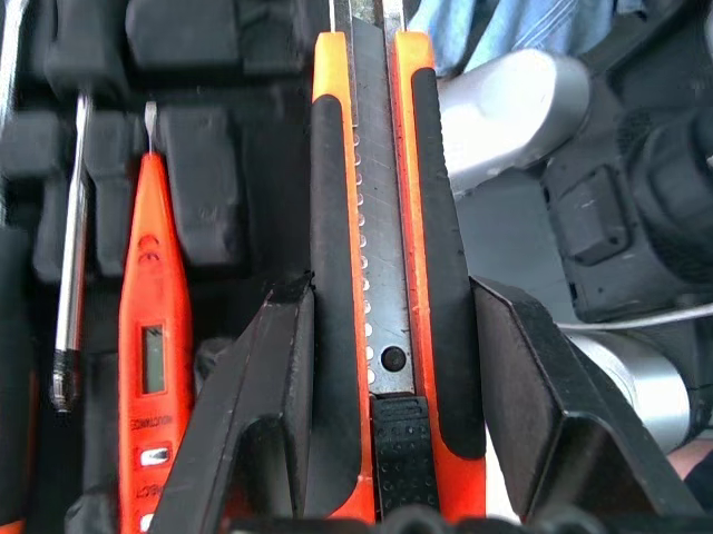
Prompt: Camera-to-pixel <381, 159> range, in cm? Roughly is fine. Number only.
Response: 12

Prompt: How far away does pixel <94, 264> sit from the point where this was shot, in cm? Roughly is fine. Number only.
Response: 12

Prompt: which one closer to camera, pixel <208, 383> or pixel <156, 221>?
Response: pixel <208, 383>

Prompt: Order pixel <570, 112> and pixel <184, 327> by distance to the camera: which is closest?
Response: pixel <184, 327>

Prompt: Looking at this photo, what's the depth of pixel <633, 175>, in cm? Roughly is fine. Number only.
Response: 27

